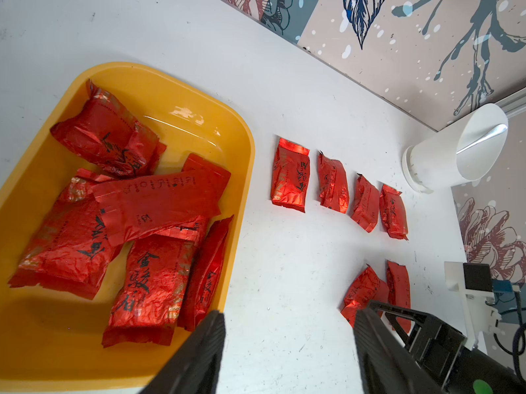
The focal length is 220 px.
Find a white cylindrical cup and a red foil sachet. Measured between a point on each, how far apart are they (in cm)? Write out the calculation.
White cylindrical cup: at (436, 168), depth ≈ 46.2 cm
Red foil sachet: at (103, 134), depth ≈ 19.4 cm
Offset in the image plane ≈ 46.8 cm
Depth offset = 46.2 - 19.4 = 26.8 cm
Distance = √(offset in the image plane² + depth offset²) = √(46.8² + 26.8²) = 53.9 cm
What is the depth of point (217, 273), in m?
0.21
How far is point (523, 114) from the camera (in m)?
0.58
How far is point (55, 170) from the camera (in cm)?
18.3
